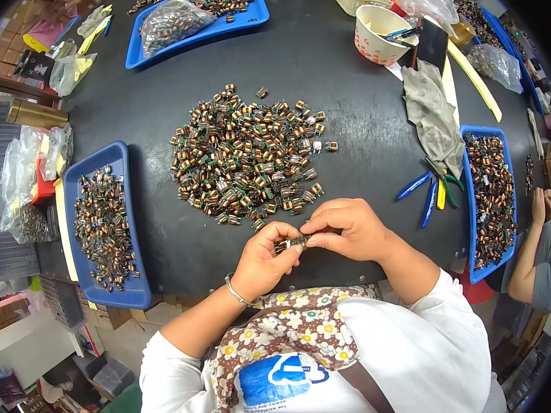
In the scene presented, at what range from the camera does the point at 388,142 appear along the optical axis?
31.7 centimetres

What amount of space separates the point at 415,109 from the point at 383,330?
1.183 feet

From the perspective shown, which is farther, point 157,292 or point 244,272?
point 157,292

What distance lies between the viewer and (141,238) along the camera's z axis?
1.139 ft

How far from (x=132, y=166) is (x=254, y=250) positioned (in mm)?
301

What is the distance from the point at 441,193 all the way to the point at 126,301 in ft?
2.171

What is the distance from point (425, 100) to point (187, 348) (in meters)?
0.573

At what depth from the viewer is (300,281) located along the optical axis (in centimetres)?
33.3

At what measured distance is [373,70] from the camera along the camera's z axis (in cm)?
31.5

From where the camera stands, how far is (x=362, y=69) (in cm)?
31.5

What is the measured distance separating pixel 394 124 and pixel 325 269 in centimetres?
28.4

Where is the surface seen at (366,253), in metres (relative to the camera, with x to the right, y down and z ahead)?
(0.115, 0.058, 0.244)

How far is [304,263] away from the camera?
12.95 inches

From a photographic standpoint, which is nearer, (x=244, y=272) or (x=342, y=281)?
(x=244, y=272)

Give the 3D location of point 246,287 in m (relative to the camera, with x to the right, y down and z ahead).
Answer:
(-0.036, 0.104, 0.254)

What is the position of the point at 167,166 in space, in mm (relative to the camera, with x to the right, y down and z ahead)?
(-192, -75, 340)

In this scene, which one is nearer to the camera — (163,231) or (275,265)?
(275,265)

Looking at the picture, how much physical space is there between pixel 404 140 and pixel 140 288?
56.4cm

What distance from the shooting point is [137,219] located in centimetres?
34.8

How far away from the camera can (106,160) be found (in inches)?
12.99

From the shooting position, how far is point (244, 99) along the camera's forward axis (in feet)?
1.070
